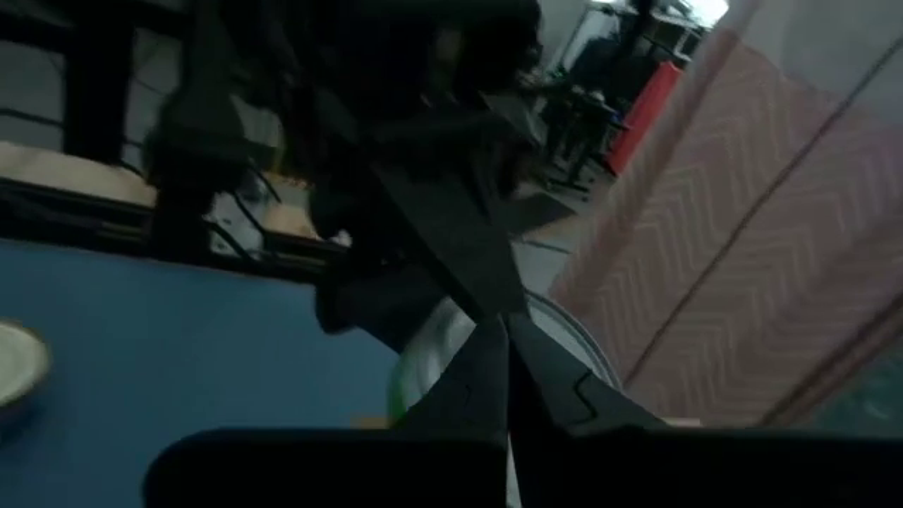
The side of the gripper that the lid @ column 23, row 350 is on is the left.
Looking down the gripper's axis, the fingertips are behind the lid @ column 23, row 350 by 16.1 centimetres.
